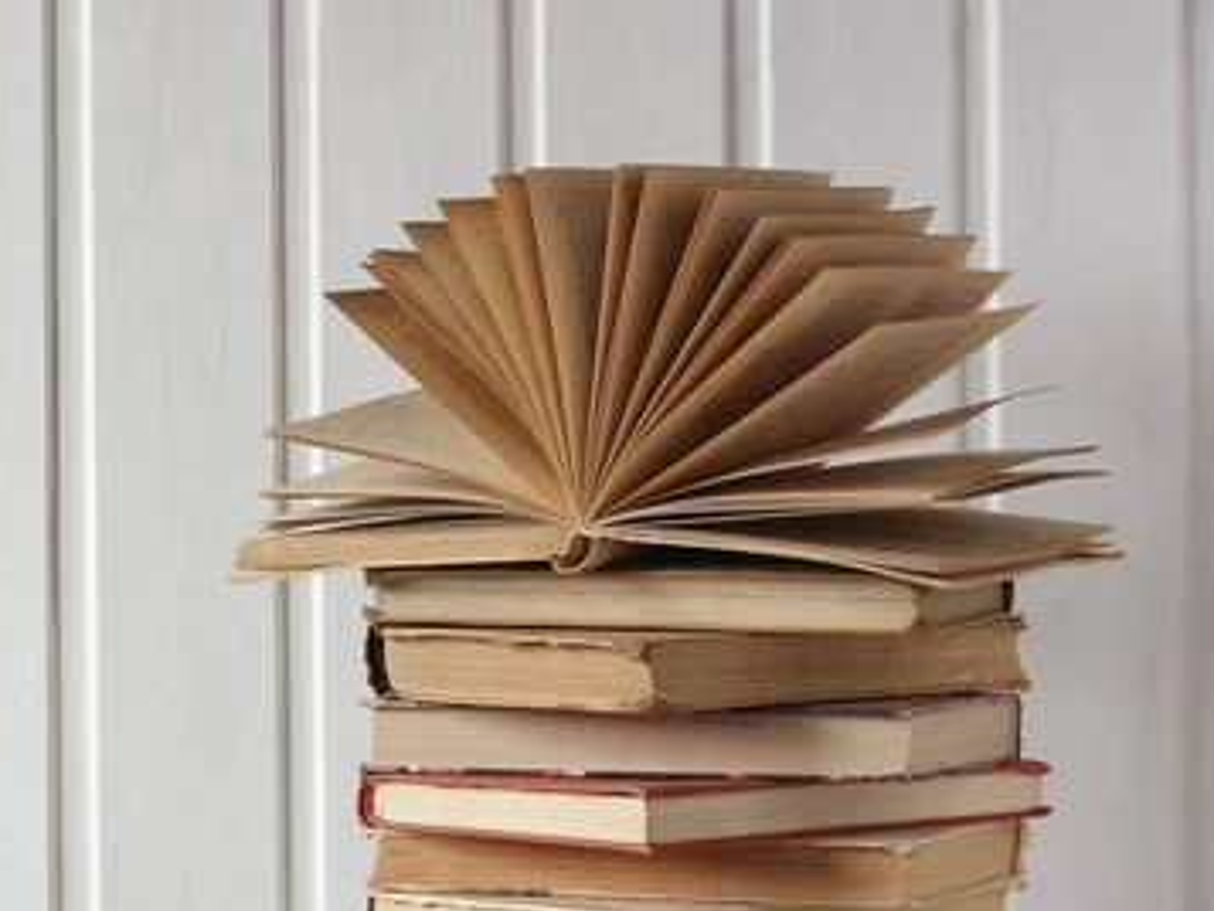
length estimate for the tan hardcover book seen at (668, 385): 0.235 m
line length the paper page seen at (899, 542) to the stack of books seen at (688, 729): 0.082 m
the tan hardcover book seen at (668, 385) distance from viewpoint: 1.053 m
